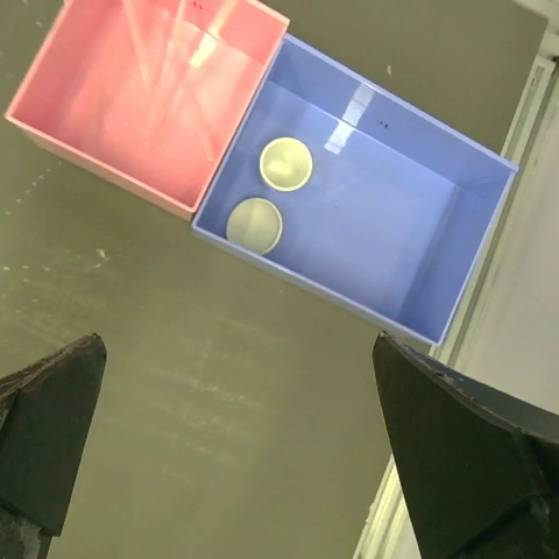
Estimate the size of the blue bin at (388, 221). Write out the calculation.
Physical size ≈ 23.6 cm
Edges: (238, 132), (479, 250)
Size in pixels = √((479 - 238)² + (250 - 132)²) = 268 px
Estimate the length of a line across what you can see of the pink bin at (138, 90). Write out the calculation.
Physical size ≈ 16.4 cm
Edges: (54, 26), (240, 120)
Size in pixels = √((240 - 54)² + (120 - 26)²) = 208 px
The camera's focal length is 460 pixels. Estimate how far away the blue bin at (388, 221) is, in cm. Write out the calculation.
Distance = focal length · physical size / size in pixels = 460 · 23.6 / 268 = 40.5 cm
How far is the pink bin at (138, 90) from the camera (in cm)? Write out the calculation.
Distance = focal length · physical size / size in pixels = 460 · 16.4 / 208 = 36.3 cm
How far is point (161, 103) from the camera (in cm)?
40.4
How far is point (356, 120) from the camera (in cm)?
42.1
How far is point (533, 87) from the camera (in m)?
0.48
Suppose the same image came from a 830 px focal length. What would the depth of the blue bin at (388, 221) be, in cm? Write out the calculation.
Distance = focal length · physical size / size in pixels = 830 · 23.6 / 268 = 73.1 cm
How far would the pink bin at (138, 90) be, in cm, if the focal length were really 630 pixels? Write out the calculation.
Distance = focal length · physical size / size in pixels = 630 · 16.4 / 208 = 49.7 cm
